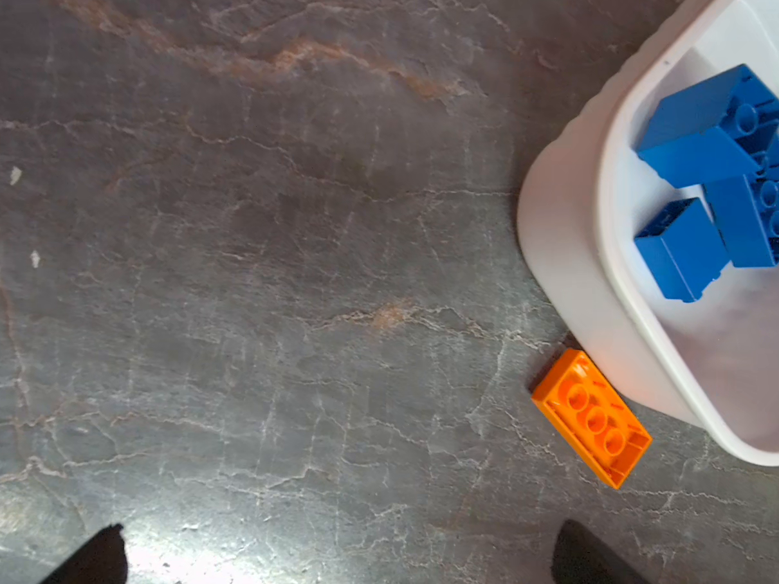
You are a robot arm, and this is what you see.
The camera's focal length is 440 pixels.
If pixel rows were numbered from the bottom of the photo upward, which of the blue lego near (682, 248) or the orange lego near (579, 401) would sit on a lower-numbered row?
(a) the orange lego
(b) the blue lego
(a) the orange lego
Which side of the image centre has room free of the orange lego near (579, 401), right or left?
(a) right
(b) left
(b) left
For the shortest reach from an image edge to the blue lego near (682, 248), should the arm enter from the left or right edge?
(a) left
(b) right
(b) right
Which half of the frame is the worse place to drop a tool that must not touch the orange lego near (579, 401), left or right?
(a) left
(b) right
(b) right
